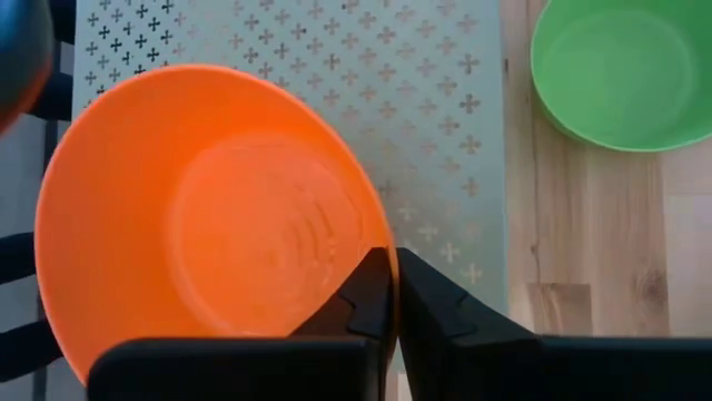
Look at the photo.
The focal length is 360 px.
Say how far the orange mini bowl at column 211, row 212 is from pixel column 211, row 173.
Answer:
Around 15 millimetres.
